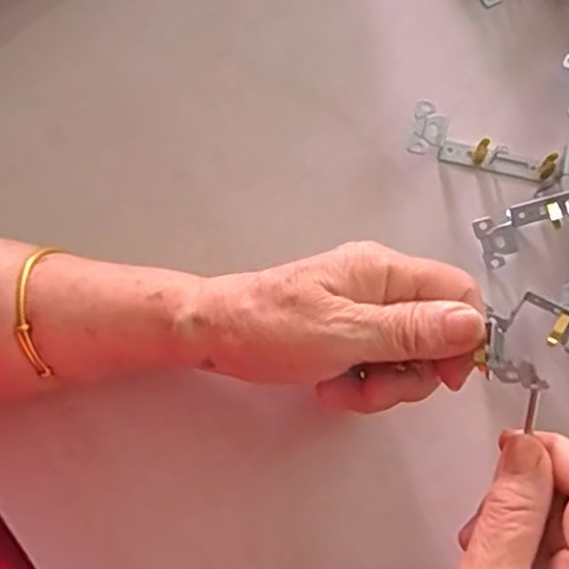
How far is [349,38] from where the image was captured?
0.429 meters

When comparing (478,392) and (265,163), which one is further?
(265,163)

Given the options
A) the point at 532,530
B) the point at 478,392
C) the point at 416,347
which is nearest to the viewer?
the point at 532,530

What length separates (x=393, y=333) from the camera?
289 mm

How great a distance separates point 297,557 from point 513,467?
0.434ft

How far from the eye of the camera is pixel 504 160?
40.1cm

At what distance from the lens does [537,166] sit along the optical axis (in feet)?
1.319

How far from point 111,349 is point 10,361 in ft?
0.161

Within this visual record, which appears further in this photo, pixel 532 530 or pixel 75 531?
pixel 75 531

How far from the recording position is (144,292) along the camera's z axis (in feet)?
1.049

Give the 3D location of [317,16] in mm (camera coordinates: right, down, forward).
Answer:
(21, -169, 435)

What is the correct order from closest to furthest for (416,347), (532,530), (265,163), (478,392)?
1. (532,530)
2. (416,347)
3. (478,392)
4. (265,163)

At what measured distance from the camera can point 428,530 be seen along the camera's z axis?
0.348 metres

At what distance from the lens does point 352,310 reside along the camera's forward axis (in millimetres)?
289

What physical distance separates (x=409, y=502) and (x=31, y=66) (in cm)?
34.2

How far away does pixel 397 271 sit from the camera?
29.7cm

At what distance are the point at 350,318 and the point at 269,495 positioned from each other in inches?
4.99

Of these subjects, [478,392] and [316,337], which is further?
[478,392]

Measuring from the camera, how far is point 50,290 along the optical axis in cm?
32.4

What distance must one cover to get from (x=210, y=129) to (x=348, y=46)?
10.0cm

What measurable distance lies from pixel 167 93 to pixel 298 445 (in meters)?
0.225

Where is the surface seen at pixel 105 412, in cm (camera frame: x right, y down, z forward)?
(-9.3, 6.7, 36.7)

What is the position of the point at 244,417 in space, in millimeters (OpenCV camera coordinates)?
(-21, 71, 368)
